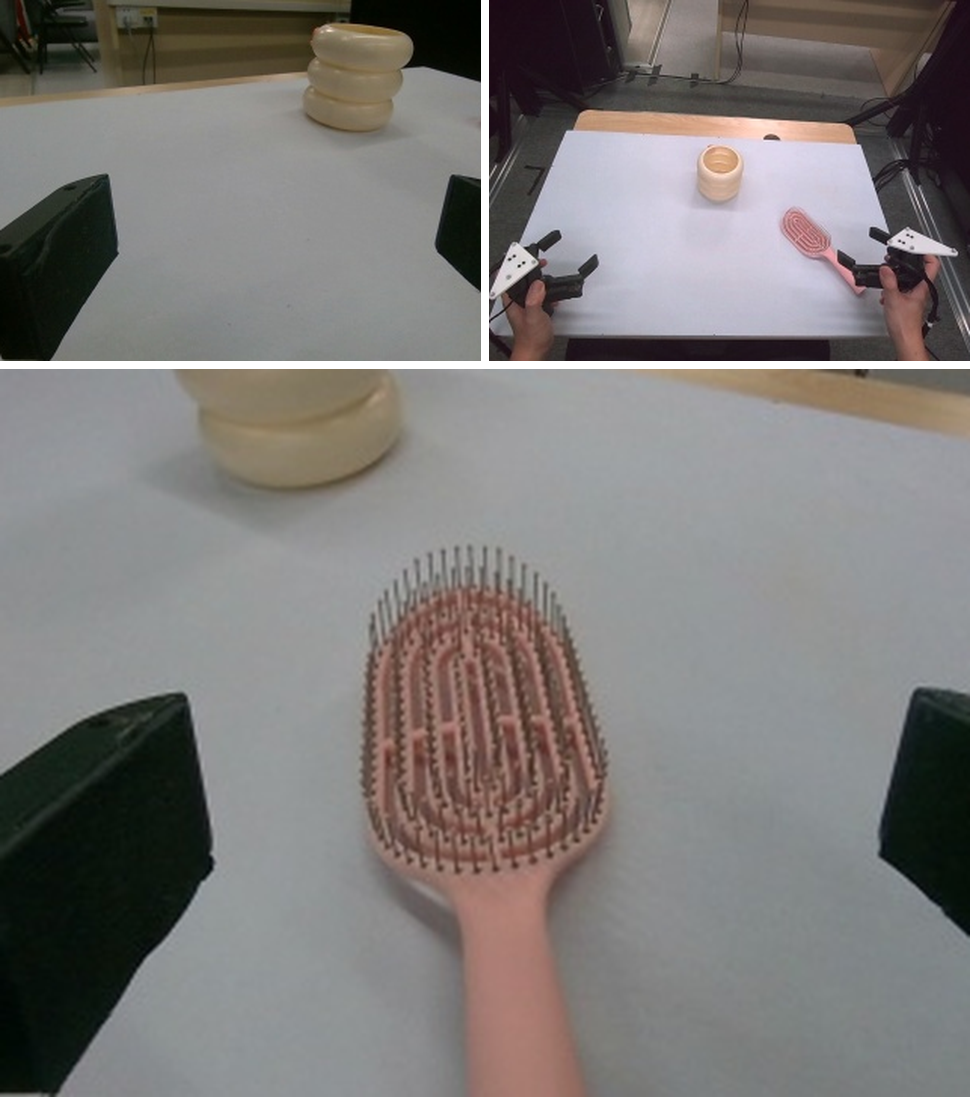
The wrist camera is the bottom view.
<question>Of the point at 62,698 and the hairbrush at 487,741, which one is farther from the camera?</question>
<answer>The point at 62,698.</answer>
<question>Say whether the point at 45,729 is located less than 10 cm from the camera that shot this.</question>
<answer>No.</answer>
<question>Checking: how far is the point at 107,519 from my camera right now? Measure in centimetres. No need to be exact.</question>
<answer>33 cm.</answer>
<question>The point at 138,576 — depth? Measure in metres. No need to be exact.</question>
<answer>0.30 m.</answer>
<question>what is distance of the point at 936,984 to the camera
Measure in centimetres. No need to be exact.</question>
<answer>17 cm.</answer>
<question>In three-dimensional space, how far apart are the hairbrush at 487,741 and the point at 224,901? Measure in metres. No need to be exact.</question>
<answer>0.09 m.</answer>
